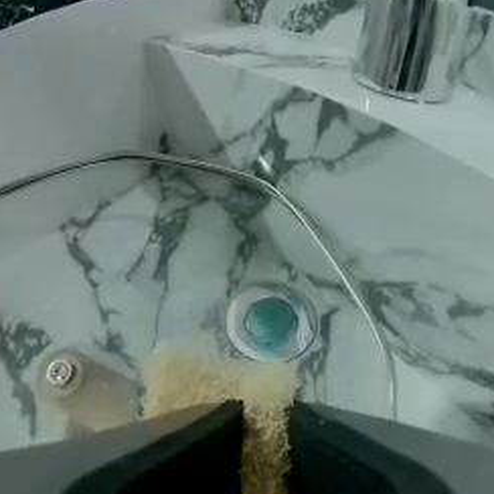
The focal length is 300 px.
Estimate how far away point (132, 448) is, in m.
0.067
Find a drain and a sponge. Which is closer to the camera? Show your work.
Drain: at (268, 318), depth ≈ 19.6 cm
Sponge: at (183, 377), depth ≈ 10.9 cm
Comparison: 10.9 < 19.6
Closer to the camera: sponge
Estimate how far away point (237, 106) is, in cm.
16.8
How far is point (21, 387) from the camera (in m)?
0.159
